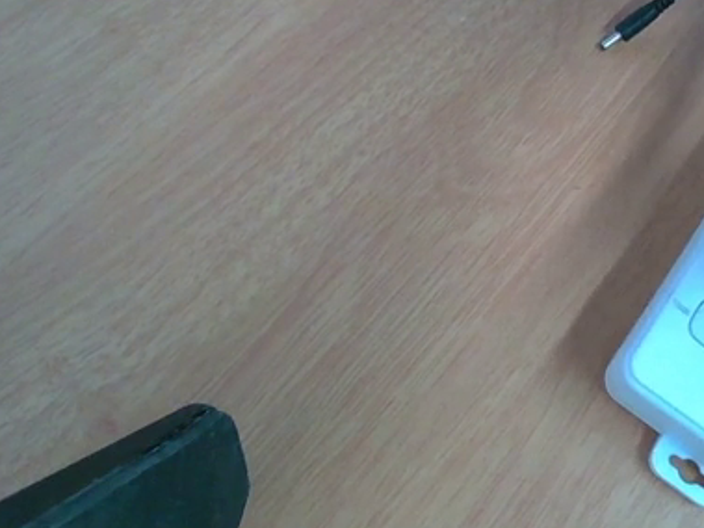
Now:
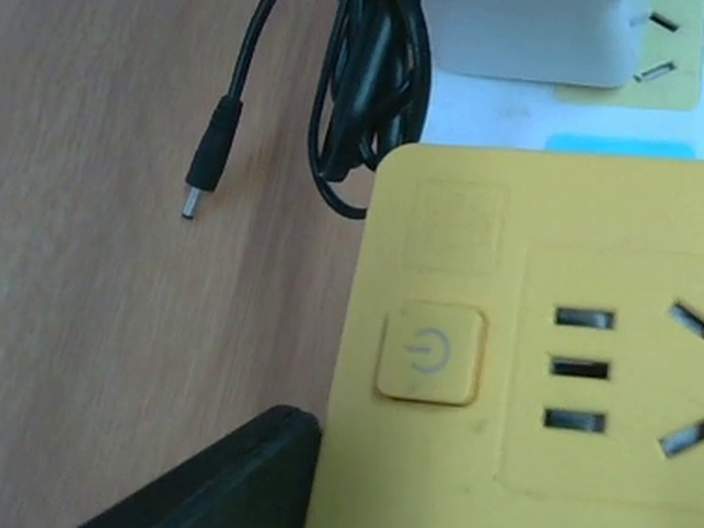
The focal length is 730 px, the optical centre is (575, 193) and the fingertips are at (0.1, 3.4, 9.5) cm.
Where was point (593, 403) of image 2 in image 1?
out of view
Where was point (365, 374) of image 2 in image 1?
out of view
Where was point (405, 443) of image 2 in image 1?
out of view
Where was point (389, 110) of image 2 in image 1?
out of view
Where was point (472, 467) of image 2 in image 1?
out of view
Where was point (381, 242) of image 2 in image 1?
out of view
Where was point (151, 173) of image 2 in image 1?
[580, 9]
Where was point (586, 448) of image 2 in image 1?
out of view
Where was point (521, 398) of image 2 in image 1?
out of view
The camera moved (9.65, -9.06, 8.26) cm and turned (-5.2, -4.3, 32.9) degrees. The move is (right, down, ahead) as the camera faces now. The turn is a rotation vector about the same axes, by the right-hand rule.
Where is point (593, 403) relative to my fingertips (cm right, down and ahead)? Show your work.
In image 1: out of view, so can't triangulate
Depth by eye ≈ 8.8 cm
Right of the camera = (x - centre x) * depth / focal length = (593 - 575) * 8.8 / 730 = 0.2 cm
Down from the camera = (y - centre y) * depth / focal length = (403 - 193) * 8.8 / 730 = 2.5 cm
Offset = (right, down, depth) - fingertips = (0.2, 2.5, 8.8) - (0.1, 3.4, 9.5) = (0.1, -0.9, -0.7) cm
Between the fingers? maybe
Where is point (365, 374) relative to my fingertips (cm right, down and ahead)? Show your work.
In image 1: out of view, so can't triangulate
Depth by eye ≈ 9.2 cm
Right of the camera = (x - centre x) * depth / focal length = (365 - 575) * 9.2 / 730 = -2.6 cm
Down from the camera = (y - centre y) * depth / focal length = (374 - 193) * 9.2 / 730 = 2.3 cm
Offset = (right, down, depth) - fingertips = (-2.6, 2.3, 9.2) - (0.1, 3.4, 9.5) = (-2.7, -1.1, -0.3) cm
Between the fingers? maybe
